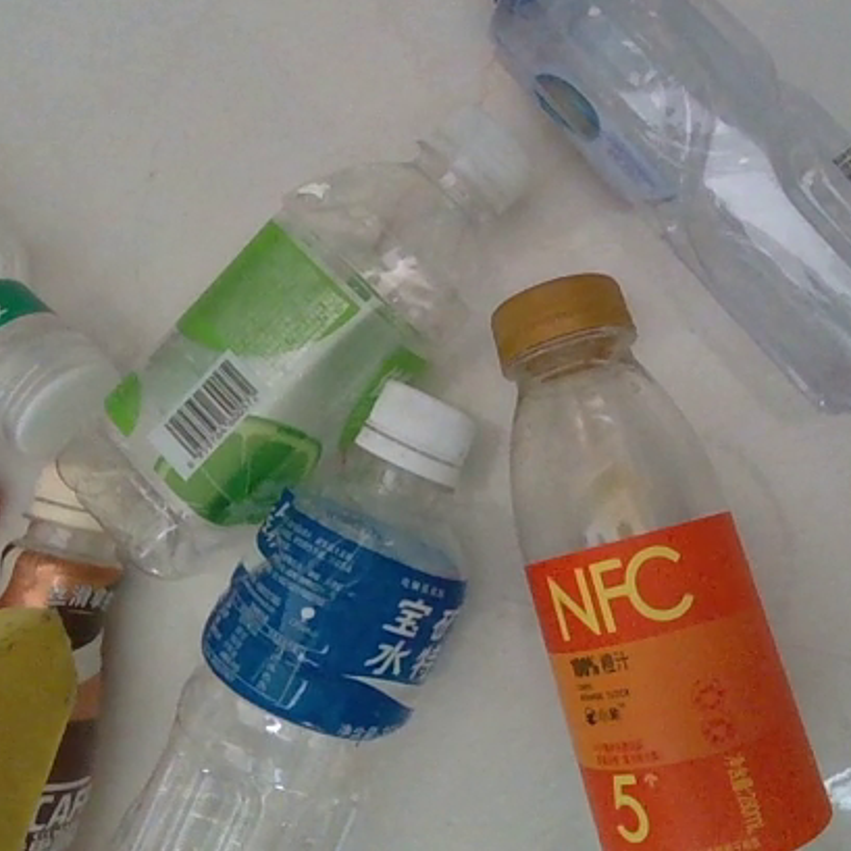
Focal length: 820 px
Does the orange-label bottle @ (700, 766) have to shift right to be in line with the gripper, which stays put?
No.
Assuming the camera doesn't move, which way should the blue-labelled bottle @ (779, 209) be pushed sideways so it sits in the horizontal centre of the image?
Left.
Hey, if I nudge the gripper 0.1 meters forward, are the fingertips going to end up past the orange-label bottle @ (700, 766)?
Yes.
